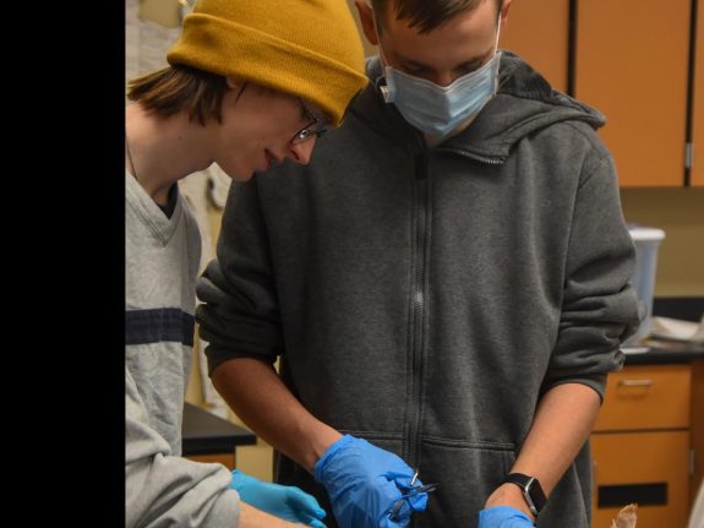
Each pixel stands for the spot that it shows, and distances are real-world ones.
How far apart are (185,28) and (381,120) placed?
1.86ft

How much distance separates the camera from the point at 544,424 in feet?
6.25

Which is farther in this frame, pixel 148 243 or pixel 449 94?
pixel 449 94

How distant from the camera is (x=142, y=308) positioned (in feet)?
4.57

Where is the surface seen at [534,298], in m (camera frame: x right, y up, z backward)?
(0.25, -0.05, -1.90)

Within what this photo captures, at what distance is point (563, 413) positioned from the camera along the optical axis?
1.91 metres

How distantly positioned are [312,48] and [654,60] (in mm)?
3254

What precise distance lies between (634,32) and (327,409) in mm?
2864

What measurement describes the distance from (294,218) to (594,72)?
106 inches

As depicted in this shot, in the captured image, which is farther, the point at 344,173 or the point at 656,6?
the point at 656,6

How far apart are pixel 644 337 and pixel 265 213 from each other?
106 inches

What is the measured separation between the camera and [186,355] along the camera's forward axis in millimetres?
1448

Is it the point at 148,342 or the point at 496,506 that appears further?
the point at 496,506

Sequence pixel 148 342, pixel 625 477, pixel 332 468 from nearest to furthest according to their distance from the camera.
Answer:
pixel 148 342, pixel 332 468, pixel 625 477

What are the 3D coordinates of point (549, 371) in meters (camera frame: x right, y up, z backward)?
(0.28, -0.16, -1.97)

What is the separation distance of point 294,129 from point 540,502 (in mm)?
656

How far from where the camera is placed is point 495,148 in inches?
76.1

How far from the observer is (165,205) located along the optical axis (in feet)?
4.80

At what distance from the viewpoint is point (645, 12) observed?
4446 mm

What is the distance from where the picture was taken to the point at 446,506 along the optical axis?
189cm

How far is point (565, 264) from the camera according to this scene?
6.36ft

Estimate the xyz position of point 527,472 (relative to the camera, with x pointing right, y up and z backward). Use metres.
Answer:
(0.24, -0.28, -1.85)

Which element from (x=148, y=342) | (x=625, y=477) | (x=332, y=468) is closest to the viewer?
(x=148, y=342)
